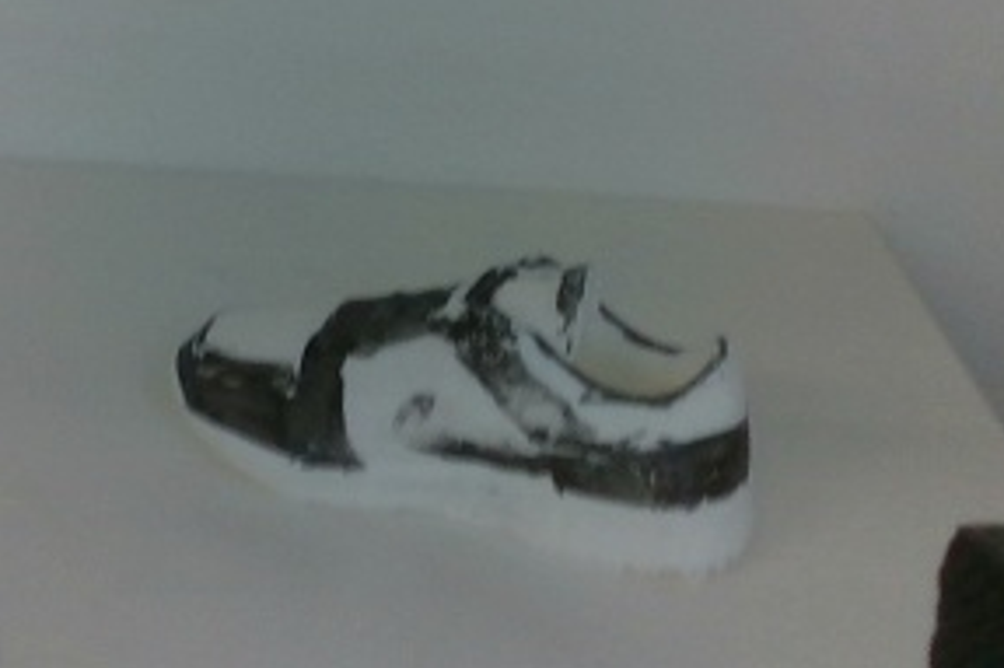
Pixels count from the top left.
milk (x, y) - Not in the image.
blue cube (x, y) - Blue cube not visible.
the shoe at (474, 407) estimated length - 164 millimetres.
